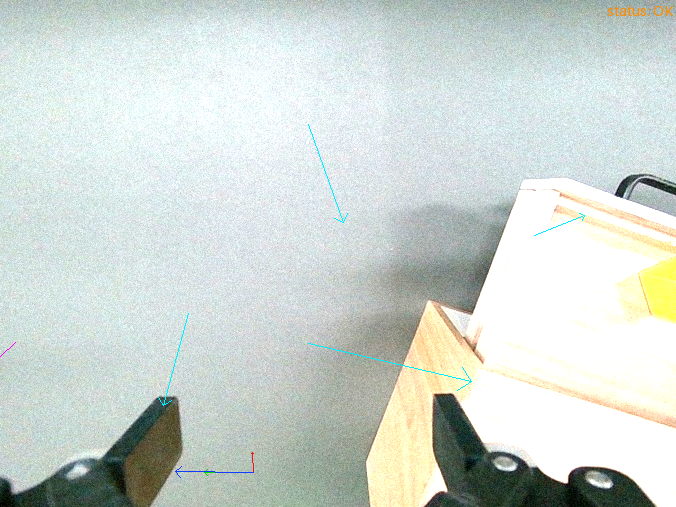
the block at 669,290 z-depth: 40.0 cm
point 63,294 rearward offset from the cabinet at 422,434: 12.0 cm
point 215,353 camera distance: 58.7 cm
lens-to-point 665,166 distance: 53.3 cm
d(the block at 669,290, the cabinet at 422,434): 27.4 cm
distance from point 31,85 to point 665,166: 77.3 cm
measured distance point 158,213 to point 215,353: 20.0 cm
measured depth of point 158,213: 54.5 cm
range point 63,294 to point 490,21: 63.2 cm
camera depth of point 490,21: 49.8 cm
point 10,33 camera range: 50.1 cm
